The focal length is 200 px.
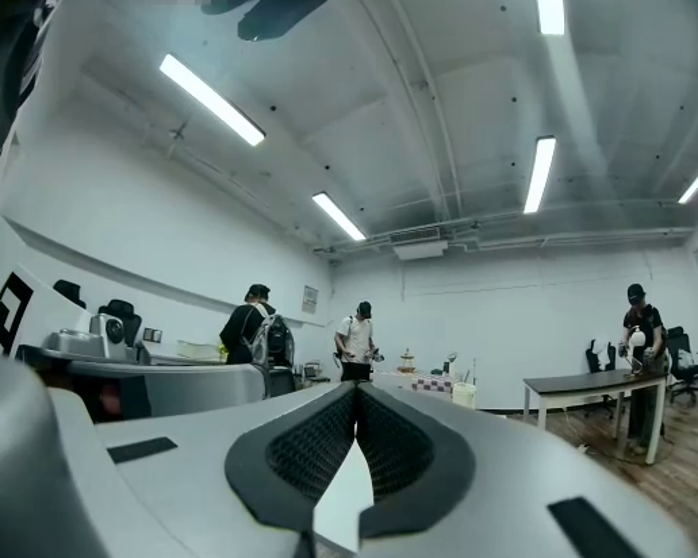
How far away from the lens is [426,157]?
7.630 feet

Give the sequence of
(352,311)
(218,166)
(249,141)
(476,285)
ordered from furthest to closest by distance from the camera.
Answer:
(352,311) → (476,285) → (218,166) → (249,141)

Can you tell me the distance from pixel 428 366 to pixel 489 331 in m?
1.222

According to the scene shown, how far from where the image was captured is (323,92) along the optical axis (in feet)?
5.521

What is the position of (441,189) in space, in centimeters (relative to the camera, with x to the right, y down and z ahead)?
(132.0, -128.6, 260.8)

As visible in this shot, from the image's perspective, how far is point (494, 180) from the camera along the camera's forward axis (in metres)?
2.557

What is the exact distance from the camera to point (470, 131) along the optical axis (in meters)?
1.942

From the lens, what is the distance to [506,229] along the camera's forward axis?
305.2cm

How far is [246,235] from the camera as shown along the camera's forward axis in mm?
3087

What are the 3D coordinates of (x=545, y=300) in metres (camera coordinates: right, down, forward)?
(3.261, 0.373, 2.539)

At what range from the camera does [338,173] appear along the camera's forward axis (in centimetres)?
274.7

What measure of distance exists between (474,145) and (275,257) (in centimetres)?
355.3

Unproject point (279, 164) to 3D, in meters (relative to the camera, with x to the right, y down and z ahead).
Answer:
(-0.990, -1.606, 2.567)

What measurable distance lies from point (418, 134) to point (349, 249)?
2436 mm

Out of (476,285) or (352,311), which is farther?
(352,311)

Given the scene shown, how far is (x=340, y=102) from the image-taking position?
1776 mm

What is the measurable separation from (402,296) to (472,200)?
2214mm

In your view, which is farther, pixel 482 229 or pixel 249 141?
pixel 482 229

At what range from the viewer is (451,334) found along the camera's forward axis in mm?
3269

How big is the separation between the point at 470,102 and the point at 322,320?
4495 millimetres

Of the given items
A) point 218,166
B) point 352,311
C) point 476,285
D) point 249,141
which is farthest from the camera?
point 352,311

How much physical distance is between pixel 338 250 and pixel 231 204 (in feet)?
6.849

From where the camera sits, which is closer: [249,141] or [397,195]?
[249,141]
